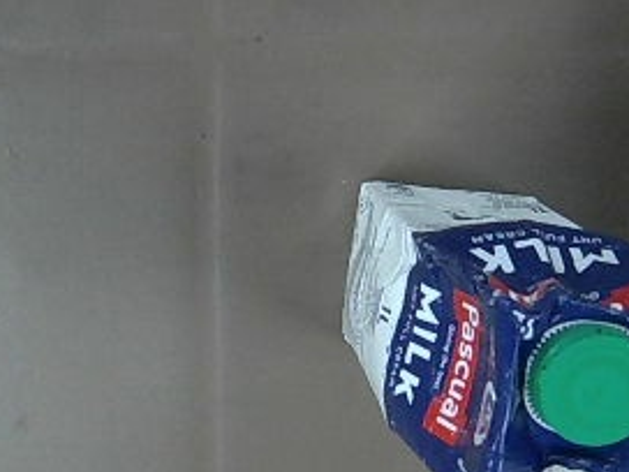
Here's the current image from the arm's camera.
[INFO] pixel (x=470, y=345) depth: 0.310 metres
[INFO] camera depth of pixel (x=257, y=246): 0.450 metres
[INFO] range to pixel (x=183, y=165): 0.440 metres
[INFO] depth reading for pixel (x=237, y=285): 0.452 metres
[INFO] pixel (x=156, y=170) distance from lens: 0.438 metres
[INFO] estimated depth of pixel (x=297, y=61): 0.438 metres
